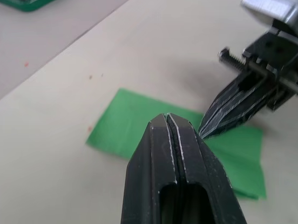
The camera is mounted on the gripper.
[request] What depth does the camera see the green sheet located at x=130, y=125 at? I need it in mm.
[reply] Roughly 199 mm.
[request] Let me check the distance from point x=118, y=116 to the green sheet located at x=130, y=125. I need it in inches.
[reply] Best guess: 0.7 in.
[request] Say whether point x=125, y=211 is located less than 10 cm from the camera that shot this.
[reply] yes
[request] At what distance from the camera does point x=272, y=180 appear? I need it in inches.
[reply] It's about 6.7 in away.
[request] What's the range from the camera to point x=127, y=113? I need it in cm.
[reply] The camera is 20.8 cm from point x=127, y=113.
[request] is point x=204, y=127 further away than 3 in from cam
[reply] yes
